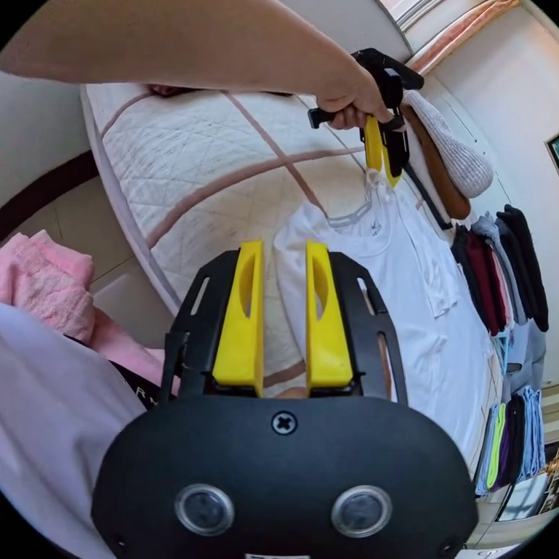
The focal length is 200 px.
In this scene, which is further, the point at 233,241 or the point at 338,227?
the point at 338,227

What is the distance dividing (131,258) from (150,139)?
26.25 inches

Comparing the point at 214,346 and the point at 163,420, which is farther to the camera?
the point at 214,346

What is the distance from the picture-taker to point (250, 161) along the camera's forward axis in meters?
0.21

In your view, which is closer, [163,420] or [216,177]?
[163,420]

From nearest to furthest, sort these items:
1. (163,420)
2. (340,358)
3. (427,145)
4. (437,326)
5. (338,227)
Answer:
1. (163,420)
2. (340,358)
3. (338,227)
4. (437,326)
5. (427,145)

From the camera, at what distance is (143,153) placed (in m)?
0.18

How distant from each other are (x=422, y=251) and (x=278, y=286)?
13.34 inches

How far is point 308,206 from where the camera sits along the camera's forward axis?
0.23m

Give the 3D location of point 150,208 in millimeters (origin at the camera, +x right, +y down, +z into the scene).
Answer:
(-140, -75, 188)

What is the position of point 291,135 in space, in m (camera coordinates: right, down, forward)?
(0.017, -0.212, 0.257)

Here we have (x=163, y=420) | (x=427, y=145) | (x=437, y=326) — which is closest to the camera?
(x=163, y=420)

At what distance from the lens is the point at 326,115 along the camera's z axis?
0.713 ft

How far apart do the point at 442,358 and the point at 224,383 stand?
38.3 centimetres

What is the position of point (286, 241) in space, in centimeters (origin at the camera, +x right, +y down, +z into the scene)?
(0.7, -3.8, 20.4)

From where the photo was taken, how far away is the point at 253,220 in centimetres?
19.7

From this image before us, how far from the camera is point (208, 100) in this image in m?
0.21

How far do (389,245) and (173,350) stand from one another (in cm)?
31.3

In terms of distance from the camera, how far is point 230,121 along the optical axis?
0.21m

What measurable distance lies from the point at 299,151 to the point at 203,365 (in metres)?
0.28

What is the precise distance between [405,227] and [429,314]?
0.558 feet

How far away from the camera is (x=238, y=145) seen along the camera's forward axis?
20.8 centimetres

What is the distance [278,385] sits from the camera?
20.8cm
